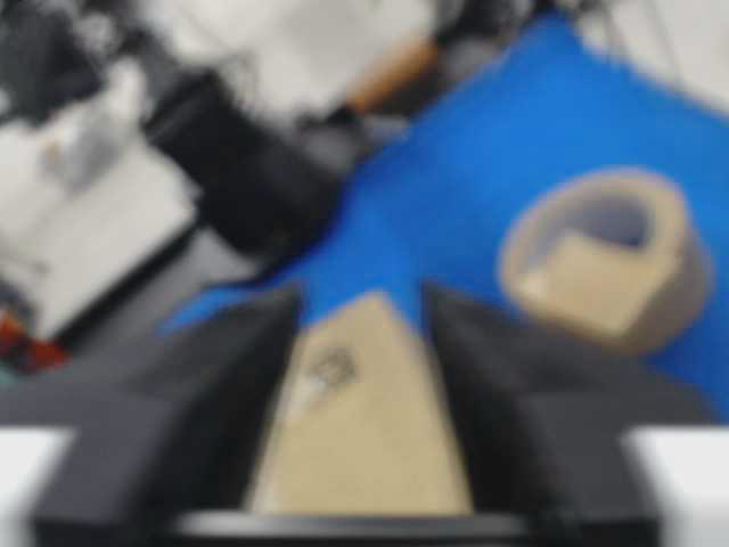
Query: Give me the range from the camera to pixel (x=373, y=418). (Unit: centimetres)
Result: 29.8 cm
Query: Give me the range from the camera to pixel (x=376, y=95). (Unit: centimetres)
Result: 79.3 cm
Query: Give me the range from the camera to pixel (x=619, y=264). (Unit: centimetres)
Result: 36.2 cm
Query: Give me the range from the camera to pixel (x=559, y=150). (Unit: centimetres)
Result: 53.9 cm
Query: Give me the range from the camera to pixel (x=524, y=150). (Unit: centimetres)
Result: 56.5 cm
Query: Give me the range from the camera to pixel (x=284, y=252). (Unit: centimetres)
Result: 66.5 cm
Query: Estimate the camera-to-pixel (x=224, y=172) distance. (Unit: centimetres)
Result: 66.1 cm
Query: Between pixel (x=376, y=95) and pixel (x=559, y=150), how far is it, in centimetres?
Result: 30.2 cm
